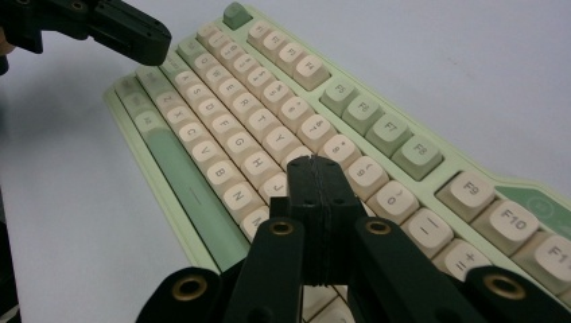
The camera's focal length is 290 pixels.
For the spot at pixel x=310, y=306 and the spot at pixel x=115, y=144, which is farther from the camera?
Answer:
The spot at pixel x=115, y=144
What's the range from the camera to the spot at pixel x=519, y=37 (cm)? Roughly is fine. Write numbers in words.
Answer:
Twenty-three centimetres
From where the camera stands, is the spot at pixel x=462, y=81 or the spot at pixel x=505, y=133 closer?
Answer:
The spot at pixel x=505, y=133
What's the straight distance from the spot at pixel x=519, y=37 over to the spot at pixel x=348, y=67 (cm)? Roughly is fine. Write numbers in words.
Answer:
Thirteen centimetres
please estimate depth for the spot at pixel x=454, y=139
In cm, please. Roughly is fine. Write numbers in words.
Answer:
Nineteen centimetres
Find the depth of the spot at pixel x=348, y=67. In cm, please. Roughly is fine. Write numbers in words.
Answer:
Twenty-three centimetres
What is the distance between the spot at pixel x=454, y=139 and the spot at pixel x=462, y=81, measured point to point (cm)? Roughly is fine. Write numbers in words.
Answer:
Five centimetres
